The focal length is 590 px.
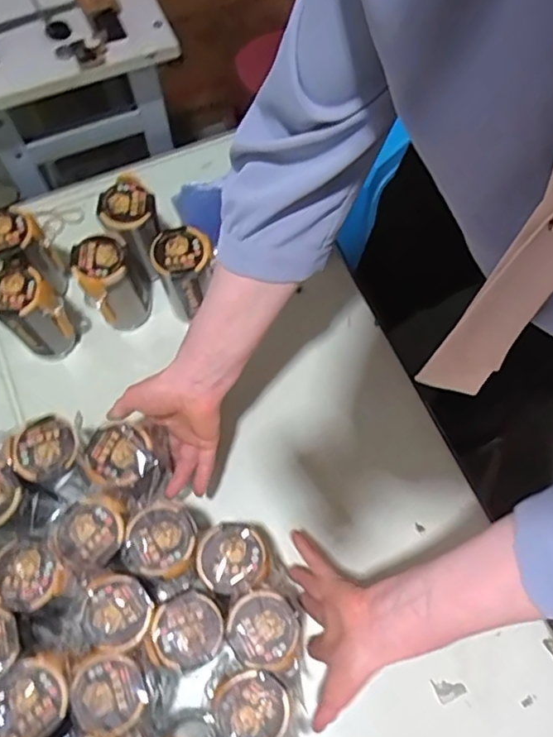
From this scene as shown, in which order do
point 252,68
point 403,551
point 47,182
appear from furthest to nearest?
point 252,68
point 47,182
point 403,551

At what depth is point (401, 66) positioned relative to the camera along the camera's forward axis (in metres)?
0.318

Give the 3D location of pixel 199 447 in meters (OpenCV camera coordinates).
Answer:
(-0.083, 0.086, 0.636)

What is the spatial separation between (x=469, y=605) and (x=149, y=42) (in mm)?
774

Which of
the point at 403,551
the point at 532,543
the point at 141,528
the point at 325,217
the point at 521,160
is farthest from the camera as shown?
the point at 403,551

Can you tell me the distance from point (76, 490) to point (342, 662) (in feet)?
1.181

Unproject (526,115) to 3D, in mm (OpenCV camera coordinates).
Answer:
(124, -126, 292)

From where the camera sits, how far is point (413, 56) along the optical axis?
1.012 ft

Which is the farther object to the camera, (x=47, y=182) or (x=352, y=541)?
(x=47, y=182)

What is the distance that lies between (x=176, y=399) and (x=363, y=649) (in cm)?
28.4

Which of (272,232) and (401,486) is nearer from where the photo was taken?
(272,232)

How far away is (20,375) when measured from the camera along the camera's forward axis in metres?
0.769

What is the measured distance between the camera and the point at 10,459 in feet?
1.958

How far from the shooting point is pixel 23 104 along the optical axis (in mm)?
781

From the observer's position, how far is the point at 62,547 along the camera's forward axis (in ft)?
1.864

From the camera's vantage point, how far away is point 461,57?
0.293 metres

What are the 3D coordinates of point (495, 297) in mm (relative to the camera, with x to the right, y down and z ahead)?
(141, -46, 376)

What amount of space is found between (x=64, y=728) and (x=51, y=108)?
767 mm

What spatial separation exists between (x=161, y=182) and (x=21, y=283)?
292 millimetres

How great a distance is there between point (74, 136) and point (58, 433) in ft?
1.658

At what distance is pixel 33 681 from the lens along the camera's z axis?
0.526 metres

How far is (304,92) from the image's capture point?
0.391 m

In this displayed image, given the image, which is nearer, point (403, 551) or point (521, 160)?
point (521, 160)
